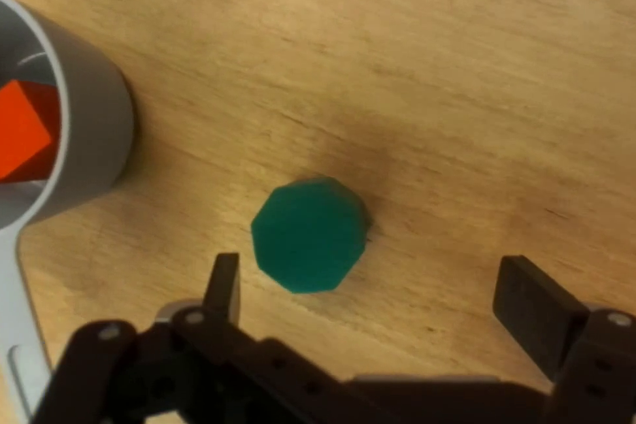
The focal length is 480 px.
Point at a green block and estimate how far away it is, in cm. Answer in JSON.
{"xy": [307, 235], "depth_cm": 15.7}
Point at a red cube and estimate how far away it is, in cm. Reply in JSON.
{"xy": [6, 132], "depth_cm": 18.3}
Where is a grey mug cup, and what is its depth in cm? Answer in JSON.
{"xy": [99, 115], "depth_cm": 17.2}
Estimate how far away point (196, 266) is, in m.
0.213
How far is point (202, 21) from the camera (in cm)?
19.8
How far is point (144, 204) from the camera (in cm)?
21.5
